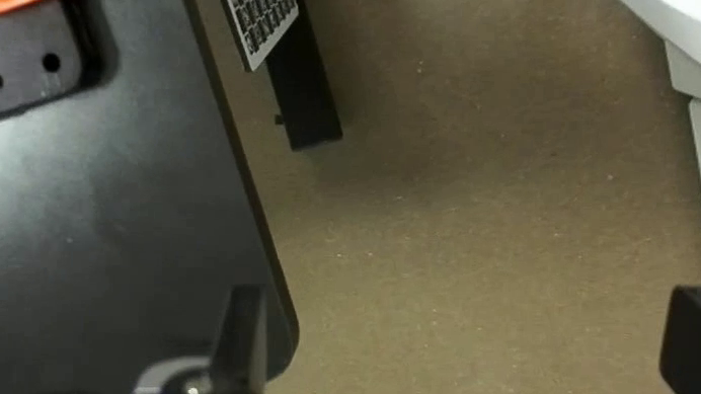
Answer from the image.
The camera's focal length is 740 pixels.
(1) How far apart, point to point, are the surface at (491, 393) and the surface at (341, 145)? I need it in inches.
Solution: About 17.2 in apart.
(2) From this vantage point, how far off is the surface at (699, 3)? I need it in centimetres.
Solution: Close to 49.6 cm.
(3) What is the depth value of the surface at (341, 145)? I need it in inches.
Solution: Close to 41.7 in.
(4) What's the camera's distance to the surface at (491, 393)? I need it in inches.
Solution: Depth: 44.0 in.
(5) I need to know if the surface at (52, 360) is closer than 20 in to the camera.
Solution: yes
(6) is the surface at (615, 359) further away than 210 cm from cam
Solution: no
